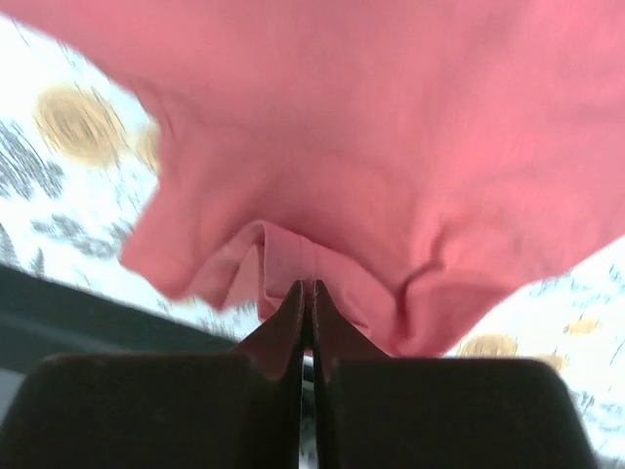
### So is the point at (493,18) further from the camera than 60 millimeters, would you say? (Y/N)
Y

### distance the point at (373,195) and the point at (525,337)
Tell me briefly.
Around 141 millimeters, point to point.

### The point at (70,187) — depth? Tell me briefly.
It's 191 millimeters away.

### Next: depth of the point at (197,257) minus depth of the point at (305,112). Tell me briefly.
48 millimeters more distance.

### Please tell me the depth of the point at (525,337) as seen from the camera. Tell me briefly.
The depth is 234 millimeters.

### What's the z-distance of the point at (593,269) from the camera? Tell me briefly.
Around 199 millimeters.

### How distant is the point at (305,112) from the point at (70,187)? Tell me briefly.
Straight line: 126 millimeters.

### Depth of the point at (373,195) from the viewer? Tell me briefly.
179 millimeters.

